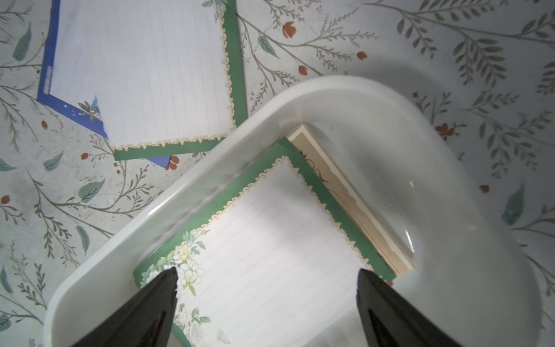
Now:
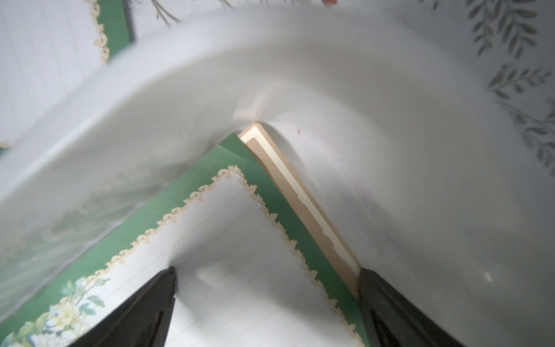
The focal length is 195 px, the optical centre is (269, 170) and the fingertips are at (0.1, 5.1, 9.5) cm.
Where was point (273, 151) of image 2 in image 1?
[314, 141]
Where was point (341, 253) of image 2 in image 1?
[361, 207]
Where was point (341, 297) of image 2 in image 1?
[357, 239]
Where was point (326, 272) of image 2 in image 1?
[347, 223]
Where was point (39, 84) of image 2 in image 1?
[191, 106]
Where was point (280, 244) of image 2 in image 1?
[315, 206]
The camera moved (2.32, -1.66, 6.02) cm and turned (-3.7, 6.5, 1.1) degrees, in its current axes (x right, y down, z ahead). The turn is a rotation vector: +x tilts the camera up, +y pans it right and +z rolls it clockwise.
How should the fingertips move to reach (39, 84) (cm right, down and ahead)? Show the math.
Match in image 1: (191, 106)
Lens distortion: small
Corrected for the turn = (191, 106) rotated by (3.7, -6.5, -1.1) degrees = (160, 90)
Shift in x = 160 - 39 = 121 px
Pixels from centre = 160 - 269 = -109 px
Depth = (focal length * move right - pixels from centre * move ahead) / shift = (195 * 2.32 - (-109) * 6.02) / 121 = (452.4 - (-656.18)) / 121 = 1108.58 / 121 = 9.2 cm
Right of the camera ≈ -10.9 cm
Down from the camera ≈ -3.8 cm
Offset = (right, down, depth) - fingertips = (-10.9, -3.8, 9.2) - (0.1, 5.1, 9.5) = (-11.0, -8.9, -0.3) cm
Between the fingers? no
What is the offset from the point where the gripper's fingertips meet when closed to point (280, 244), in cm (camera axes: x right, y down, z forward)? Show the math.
Match in image 1: (315, 206)
Lens distortion: small
Corrected for the turn = (315, 206) rotated by (3.7, -6.5, -1.1) degrees = (292, 192)
Shift in y = 192 - 244 = -52 px
Pixels from centre = 192 - 170 = 22 px
Depth = (focal length * move down - pixels from centre * move ahead) / shift = (195 * (-1.66) - 22 * 6.02) / (-52) = (-323.7 - 132.44) / (-52) = -456.14 / (-52) = 8.8 cm
Right of the camera ≈ 0.5 cm
Down from the camera ≈ 3.1 cm
Offset = (right, down, depth) - fingertips = (0.5, 3.1, 8.8) - (0.1, 5.1, 9.5) = (0.4, -2.0, -0.7) cm
Between the fingers? no
